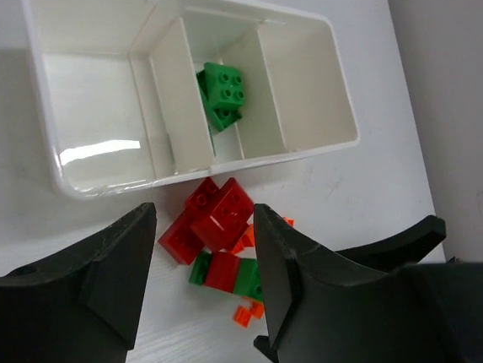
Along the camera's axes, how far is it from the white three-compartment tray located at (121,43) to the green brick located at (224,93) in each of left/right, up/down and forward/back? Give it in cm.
right: 9.0 / down: 3.7 / forward: 3.0
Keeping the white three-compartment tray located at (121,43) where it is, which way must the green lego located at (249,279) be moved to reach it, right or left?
left
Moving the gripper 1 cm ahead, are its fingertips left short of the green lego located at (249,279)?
Yep
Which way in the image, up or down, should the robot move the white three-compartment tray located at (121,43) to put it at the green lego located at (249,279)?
down
